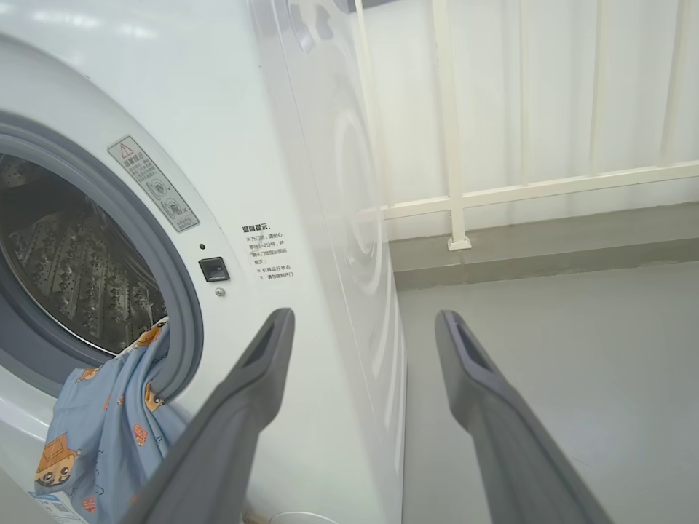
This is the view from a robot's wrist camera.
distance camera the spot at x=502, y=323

88.8 centimetres.

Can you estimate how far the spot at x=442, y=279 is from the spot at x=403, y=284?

12.3 centimetres.

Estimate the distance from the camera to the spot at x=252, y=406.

7.4 centimetres.

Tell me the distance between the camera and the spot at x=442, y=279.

111.5 centimetres.

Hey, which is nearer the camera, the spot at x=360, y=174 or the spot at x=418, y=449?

The spot at x=360, y=174.

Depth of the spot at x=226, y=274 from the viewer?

31.2 centimetres.

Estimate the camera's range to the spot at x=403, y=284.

113.8 centimetres.

